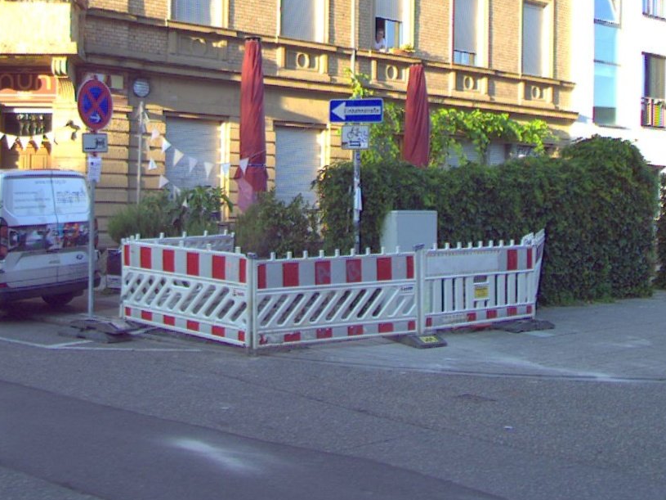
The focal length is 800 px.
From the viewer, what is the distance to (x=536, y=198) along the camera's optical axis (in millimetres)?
13118

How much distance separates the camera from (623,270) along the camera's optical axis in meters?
14.9

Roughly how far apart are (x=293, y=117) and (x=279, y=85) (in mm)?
823

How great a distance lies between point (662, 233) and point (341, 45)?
799 cm

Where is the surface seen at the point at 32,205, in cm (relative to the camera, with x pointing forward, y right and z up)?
(989, -386, 53)

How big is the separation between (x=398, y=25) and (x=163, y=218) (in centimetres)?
1117

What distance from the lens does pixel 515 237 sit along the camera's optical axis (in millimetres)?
10842

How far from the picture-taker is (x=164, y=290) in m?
9.31

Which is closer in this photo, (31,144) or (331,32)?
(31,144)

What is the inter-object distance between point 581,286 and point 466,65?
10.1m

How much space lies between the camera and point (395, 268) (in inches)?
374

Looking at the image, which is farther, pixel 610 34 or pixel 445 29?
pixel 610 34

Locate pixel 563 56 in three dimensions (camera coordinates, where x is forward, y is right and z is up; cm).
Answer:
(2568, 688, 569)

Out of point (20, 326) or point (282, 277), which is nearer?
point (282, 277)

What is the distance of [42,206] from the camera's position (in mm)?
10061

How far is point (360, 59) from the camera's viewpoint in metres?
20.2

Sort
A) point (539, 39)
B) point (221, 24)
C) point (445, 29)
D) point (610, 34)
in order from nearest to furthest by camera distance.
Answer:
point (221, 24) → point (445, 29) → point (539, 39) → point (610, 34)

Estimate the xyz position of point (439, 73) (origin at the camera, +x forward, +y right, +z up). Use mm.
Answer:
(22123, 2774, 4567)

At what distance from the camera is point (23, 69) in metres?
15.0

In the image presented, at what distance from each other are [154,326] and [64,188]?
2364 millimetres

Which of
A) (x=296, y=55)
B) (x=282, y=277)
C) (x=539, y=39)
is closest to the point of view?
(x=282, y=277)

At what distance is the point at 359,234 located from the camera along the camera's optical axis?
914 centimetres

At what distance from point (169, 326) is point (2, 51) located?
25.7 feet
